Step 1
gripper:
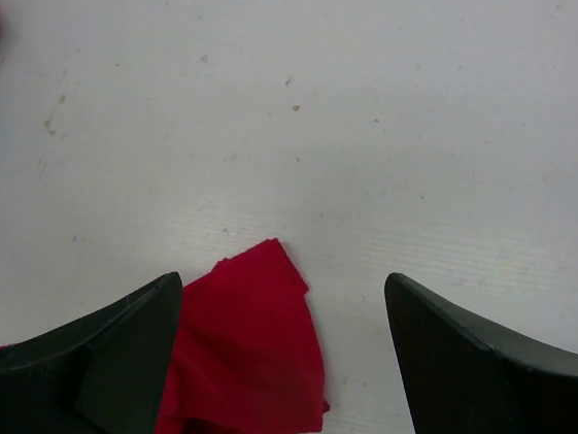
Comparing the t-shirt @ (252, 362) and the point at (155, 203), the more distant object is the point at (155, 203).
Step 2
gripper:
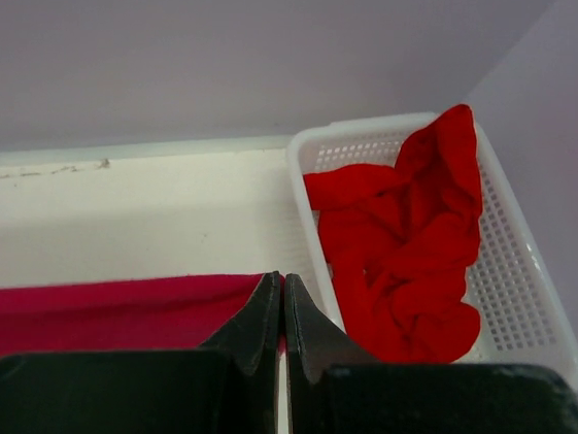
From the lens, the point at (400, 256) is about 49 centimeters away.
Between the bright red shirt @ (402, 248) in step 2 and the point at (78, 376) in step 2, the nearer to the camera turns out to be the point at (78, 376) in step 2.
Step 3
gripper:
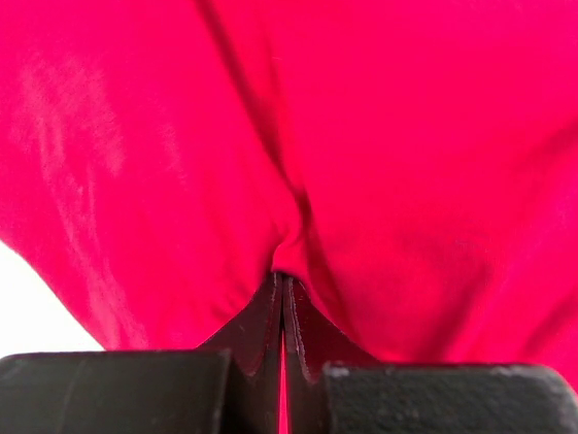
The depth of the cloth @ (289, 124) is 12 centimeters.
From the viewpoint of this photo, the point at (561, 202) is 12 centimeters away.
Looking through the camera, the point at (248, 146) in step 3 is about 13 centimeters away.
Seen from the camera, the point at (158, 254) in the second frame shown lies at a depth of 49 centimeters.
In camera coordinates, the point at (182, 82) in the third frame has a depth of 12 centimeters.
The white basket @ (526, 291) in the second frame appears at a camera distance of 47 centimeters.
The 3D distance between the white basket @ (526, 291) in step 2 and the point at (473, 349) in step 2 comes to 10 centimeters.
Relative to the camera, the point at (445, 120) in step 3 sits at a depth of 11 centimeters.
